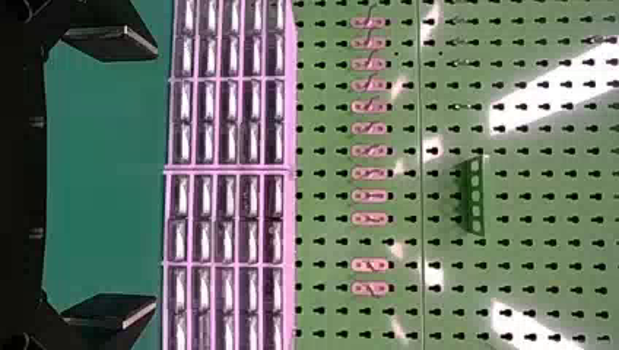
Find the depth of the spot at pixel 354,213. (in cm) Roughly 69.5 cm
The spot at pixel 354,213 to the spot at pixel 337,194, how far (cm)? Roughly 5.4 cm
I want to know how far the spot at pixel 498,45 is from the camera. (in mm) Roughly 712 mm
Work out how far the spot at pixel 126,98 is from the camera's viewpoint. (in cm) Roughly 45.9 cm
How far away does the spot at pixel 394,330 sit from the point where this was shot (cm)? Roughly 67.2 cm
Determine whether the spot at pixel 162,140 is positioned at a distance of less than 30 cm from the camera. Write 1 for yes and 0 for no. 0
